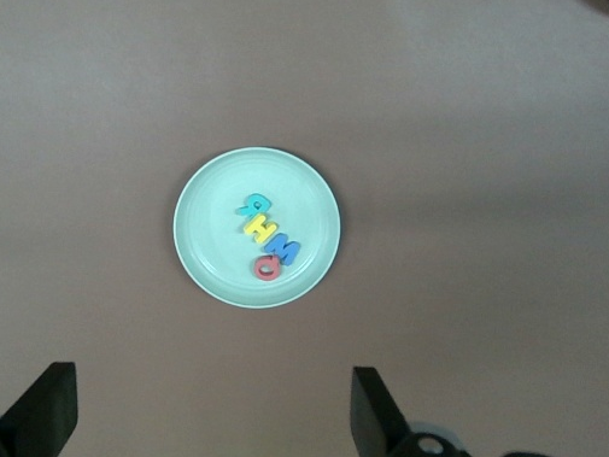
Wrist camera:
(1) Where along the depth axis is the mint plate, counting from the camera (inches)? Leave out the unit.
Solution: 23
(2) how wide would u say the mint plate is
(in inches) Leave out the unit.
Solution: 8
